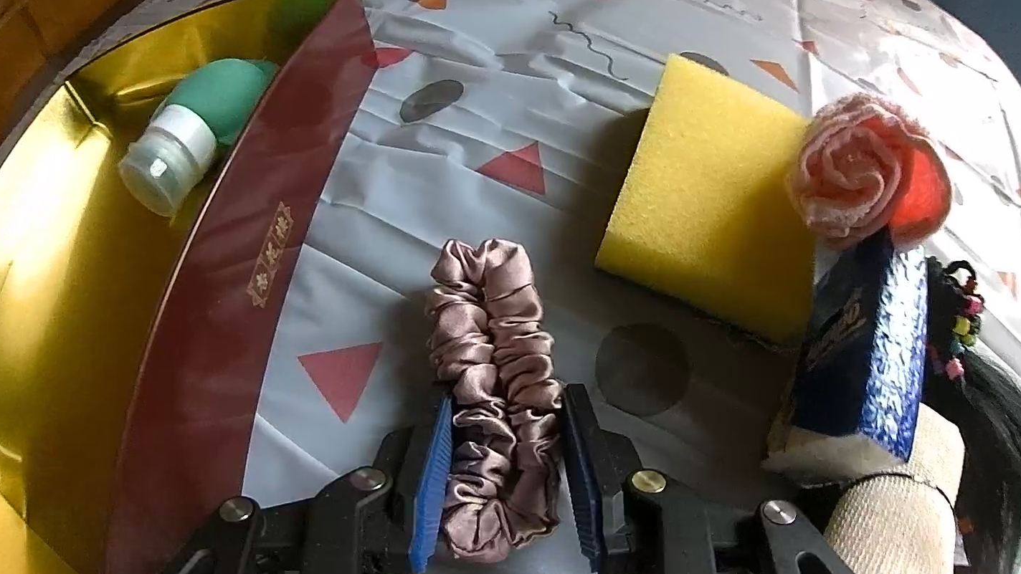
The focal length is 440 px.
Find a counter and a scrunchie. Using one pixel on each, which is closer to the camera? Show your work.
Counter: at (509, 18), depth ≈ 22.0 cm
Scrunchie: at (491, 391), depth ≈ 11.3 cm
Comparison: 11.3 < 22.0
Closer: scrunchie
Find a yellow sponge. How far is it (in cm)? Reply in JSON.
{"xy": [703, 190], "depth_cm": 12.3}
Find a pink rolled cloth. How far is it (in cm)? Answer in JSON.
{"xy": [849, 169], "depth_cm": 8.6}
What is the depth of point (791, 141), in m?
0.136
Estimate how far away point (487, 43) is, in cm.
20.6
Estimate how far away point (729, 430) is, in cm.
11.8
